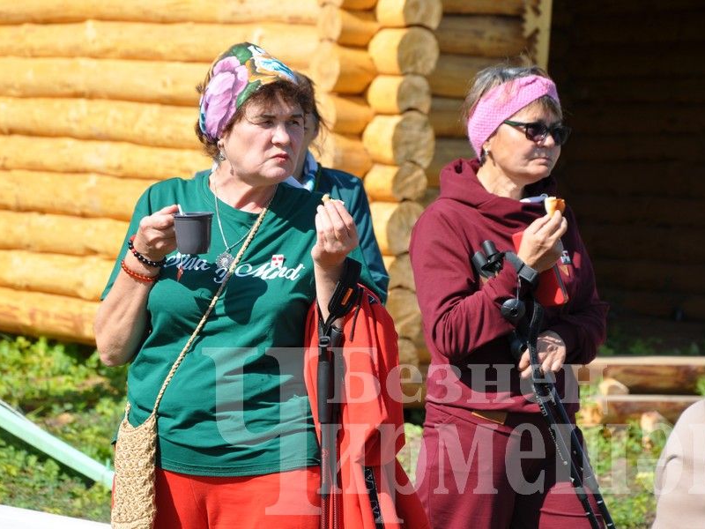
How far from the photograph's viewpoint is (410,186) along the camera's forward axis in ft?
45.2

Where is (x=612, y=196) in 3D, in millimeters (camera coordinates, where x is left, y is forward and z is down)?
(-2875, 24781, -756)

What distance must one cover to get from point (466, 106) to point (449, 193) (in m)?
0.51

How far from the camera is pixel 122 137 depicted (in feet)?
56.1

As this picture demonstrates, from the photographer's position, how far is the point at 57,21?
18.0 m

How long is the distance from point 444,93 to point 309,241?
7.98m

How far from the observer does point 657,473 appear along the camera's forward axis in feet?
26.6

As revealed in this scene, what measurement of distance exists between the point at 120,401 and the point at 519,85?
29.8 ft

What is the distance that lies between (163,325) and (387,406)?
714 millimetres

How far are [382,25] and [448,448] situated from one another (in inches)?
264

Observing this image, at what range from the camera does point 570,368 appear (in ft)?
25.0

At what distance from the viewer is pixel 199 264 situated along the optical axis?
20.8 ft

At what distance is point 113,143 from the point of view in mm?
17360

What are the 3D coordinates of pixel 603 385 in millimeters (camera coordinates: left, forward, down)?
(-1695, 15125, 819)

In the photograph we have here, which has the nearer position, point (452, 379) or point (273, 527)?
point (273, 527)

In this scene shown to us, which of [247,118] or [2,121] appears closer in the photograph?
[247,118]

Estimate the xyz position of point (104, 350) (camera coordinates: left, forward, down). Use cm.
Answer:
(72, 652, 25)

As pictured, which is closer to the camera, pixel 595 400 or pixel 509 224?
pixel 509 224

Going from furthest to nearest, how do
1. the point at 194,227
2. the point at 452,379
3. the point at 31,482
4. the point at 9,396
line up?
1. the point at 9,396
2. the point at 31,482
3. the point at 452,379
4. the point at 194,227

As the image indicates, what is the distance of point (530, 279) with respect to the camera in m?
6.95

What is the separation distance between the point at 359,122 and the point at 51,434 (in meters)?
2.80

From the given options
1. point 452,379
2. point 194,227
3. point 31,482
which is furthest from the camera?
point 31,482

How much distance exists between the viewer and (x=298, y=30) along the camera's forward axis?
14.8 m
